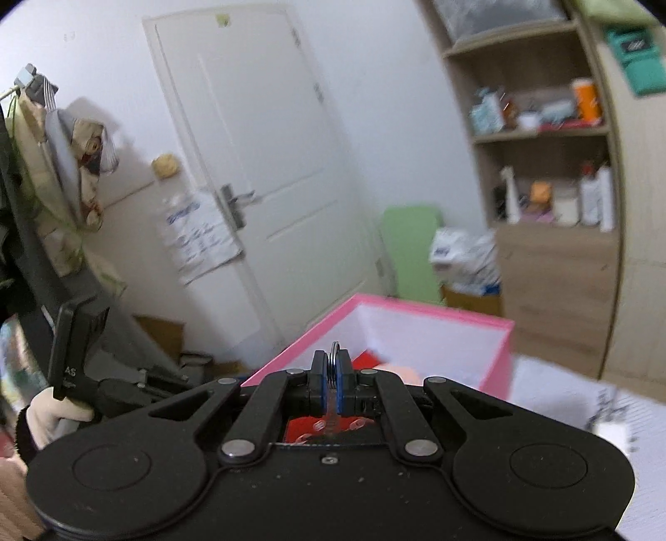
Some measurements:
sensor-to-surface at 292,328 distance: 1.54 m
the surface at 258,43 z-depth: 1.18 m
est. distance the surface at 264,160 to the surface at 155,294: 0.76 m
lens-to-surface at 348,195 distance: 1.65 m
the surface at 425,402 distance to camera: 0.08 m
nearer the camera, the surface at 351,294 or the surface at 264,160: the surface at 264,160
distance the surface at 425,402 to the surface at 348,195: 1.66 m
